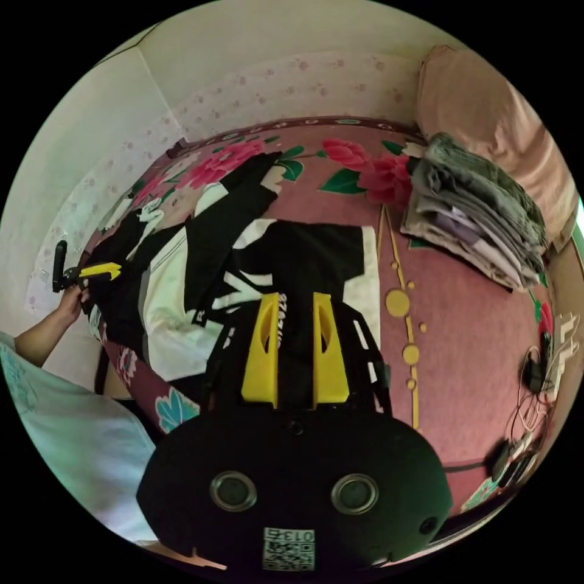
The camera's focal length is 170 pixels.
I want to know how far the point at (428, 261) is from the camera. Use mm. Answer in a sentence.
The point at (428, 261) sits 317 mm from the camera.
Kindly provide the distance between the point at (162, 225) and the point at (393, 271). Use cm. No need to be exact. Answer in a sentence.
In the real scene, the point at (162, 225) and the point at (393, 271) are separated by 90 cm, point to point.
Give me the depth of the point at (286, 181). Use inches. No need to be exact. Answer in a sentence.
Seen from the camera, the point at (286, 181) lies at a depth of 21 in.
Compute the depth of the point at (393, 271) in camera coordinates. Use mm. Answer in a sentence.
The camera sees the point at (393, 271) at a depth of 326 mm.
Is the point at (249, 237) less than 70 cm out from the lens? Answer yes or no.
Yes
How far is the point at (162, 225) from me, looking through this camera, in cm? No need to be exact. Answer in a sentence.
From the viewpoint of this photo, the point at (162, 225) is 60 cm away.
